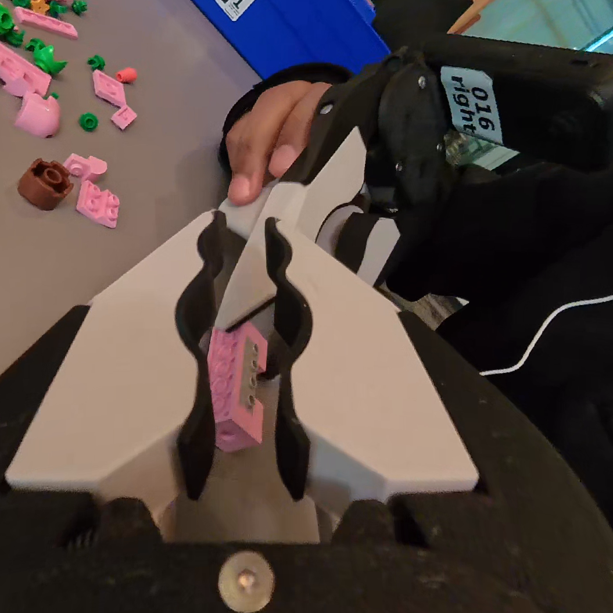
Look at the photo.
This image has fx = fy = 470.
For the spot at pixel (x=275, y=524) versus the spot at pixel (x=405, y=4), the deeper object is the spot at pixel (x=405, y=4).
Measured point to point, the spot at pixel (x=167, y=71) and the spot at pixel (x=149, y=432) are 11.4 inches apart.
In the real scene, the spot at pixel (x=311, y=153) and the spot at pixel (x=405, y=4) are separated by 88.6 inches, point to point.
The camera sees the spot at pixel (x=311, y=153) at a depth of 7.3 inches.
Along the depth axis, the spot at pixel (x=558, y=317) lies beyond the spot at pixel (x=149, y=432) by 8.7 inches.
